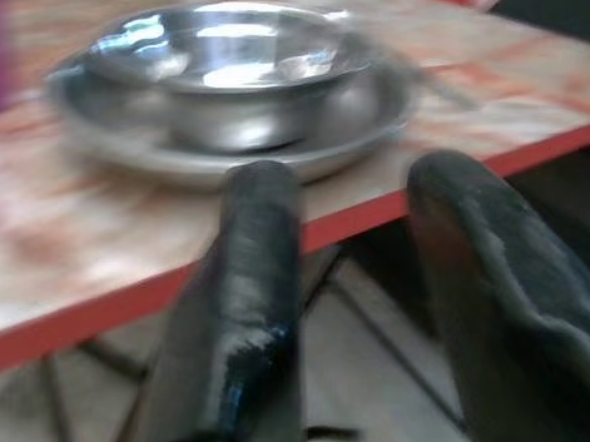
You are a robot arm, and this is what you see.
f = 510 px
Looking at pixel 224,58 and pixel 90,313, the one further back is pixel 224,58.
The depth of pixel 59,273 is 18 cm.
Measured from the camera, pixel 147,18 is 27 cm away.
